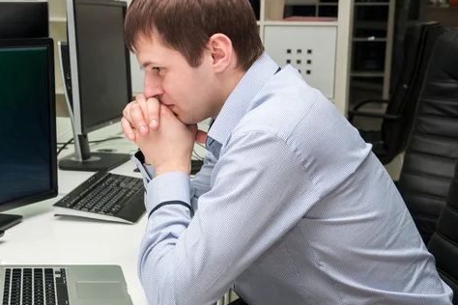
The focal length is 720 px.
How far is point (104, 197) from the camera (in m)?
1.710
